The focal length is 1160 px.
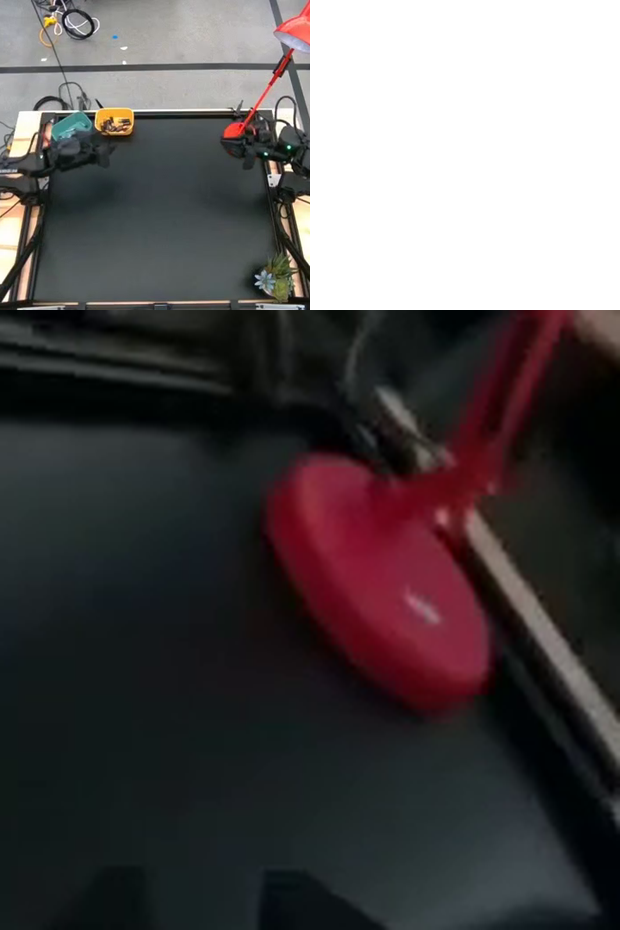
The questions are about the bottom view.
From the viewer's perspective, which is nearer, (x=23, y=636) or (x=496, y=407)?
(x=23, y=636)

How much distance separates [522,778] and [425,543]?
13.6cm

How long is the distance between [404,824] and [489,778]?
0.11m

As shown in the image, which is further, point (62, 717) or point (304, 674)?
point (304, 674)

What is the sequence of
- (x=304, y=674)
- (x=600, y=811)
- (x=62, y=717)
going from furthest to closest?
(x=600, y=811), (x=304, y=674), (x=62, y=717)

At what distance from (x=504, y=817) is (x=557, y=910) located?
5.1cm

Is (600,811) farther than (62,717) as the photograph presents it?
Yes

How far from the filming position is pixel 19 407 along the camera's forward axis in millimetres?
473

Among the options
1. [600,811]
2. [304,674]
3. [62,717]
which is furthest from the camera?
[600,811]

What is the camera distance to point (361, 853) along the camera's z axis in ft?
1.56

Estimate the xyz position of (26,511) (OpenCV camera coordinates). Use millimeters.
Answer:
(-108, -42, 434)

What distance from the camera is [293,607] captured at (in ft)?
1.82

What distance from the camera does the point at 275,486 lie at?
61.8cm

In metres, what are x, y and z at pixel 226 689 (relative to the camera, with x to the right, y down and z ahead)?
(-0.035, 0.028, 0.469)

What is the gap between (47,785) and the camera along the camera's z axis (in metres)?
0.35

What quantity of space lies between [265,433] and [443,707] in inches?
7.10

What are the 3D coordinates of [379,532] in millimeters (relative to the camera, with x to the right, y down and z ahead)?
(32, -44, 614)

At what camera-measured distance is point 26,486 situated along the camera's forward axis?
1.454ft

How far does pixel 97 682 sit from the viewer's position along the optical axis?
1.334ft

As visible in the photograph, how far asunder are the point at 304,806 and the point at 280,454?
0.824ft

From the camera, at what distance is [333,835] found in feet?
1.53

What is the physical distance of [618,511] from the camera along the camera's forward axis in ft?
12.54

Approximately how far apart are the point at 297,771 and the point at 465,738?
0.17 meters
